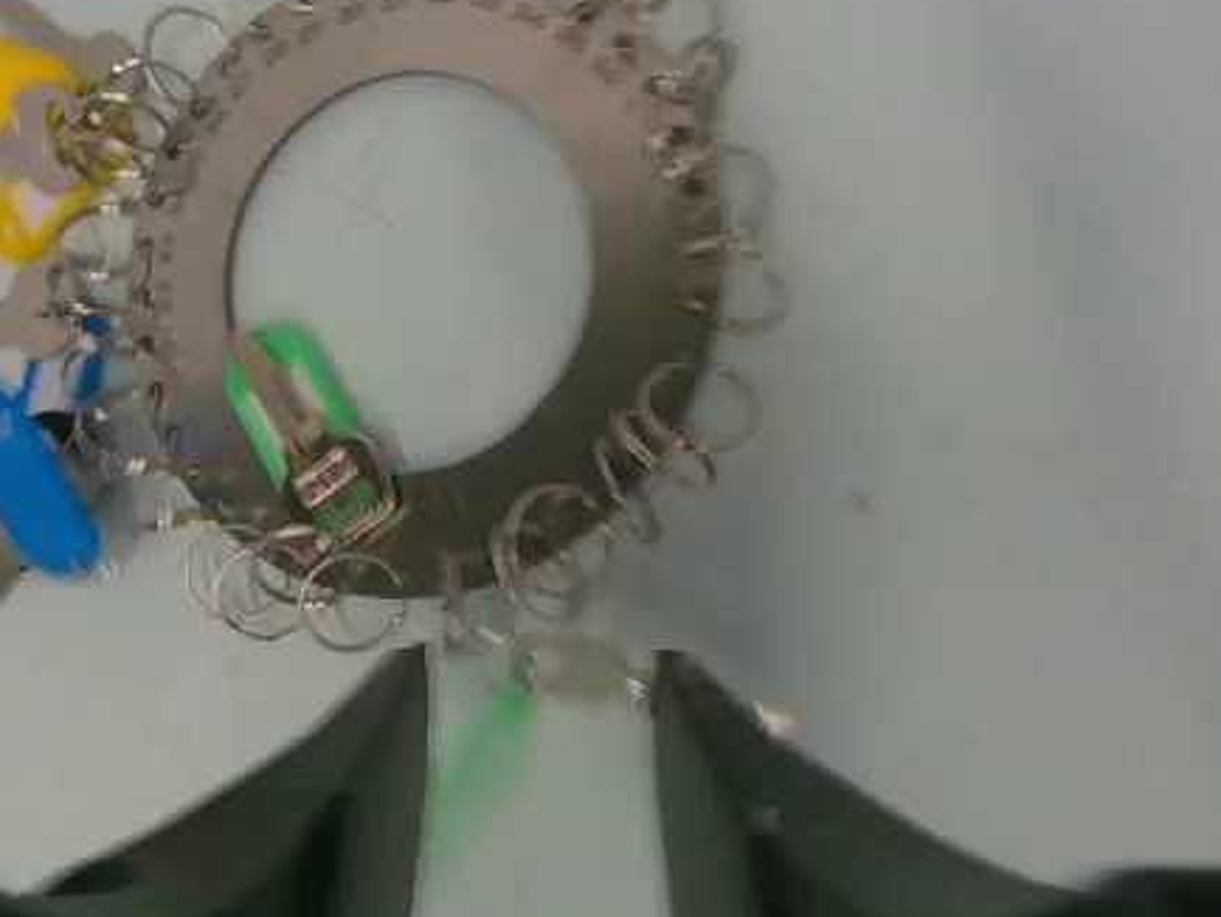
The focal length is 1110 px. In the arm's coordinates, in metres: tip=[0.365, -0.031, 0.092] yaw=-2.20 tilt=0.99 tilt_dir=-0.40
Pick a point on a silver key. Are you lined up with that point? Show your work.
Silver key: at (97, 52)
Spot straight below the gripper: (679, 652)
Gap right in the picture ≈ -0.147 m
Gap up in the picture ≈ 0.153 m
Picture right, in the arm's axes = (cos(yaw), sin(yaw)) = (cos(-2.20), sin(-2.20)) = (-0.589, -0.808)
Picture up, in the arm's axes = (-sin(yaw), cos(yaw)) = (0.808, -0.589)
Move = gap right * picture right + gap up * picture up = -0.147 * (-0.589, -0.808) + 0.153 * (0.808, -0.589) = (0.210, 0.029) m
Goal = tip + move = (0.365, -0.031) + (0.210, 0.029) = (0.575, -0.002) m
Distance to move = sqrt(0.210^2 + 0.029^2) = 0.212 m
Lined up (within 0.02 m)? 0.212 >= 0.02, so no
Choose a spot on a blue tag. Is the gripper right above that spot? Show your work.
Blue tag: at (15, 465)
Spot straight below the gripper: (679, 652)
Gap right in the picture ≈ -0.147 m
Gap up in the picture ≈ 0.043 m
Picture right, in the arm's axes = (cos(yaw), sin(yaw)) = (cos(-2.20), sin(-2.20)) = (-0.589, -0.808)
Picture up, in the arm's axes = (-sin(yaw), cos(yaw)) = (0.808, -0.589)
Move = gap right * picture right + gap up * picture up = -0.147 * (-0.589, -0.808) + 0.043 * (0.808, -0.589) = (0.121, 0.093) m
Goal = tip + move = (0.365, -0.031) + (0.121, 0.093) = (0.486, 0.062) m
Distance to move = sqrt(0.121^2 + 0.093^2) = 0.153 m
Lined up (within 0.02 m)? 0.153 >= 0.02, so no
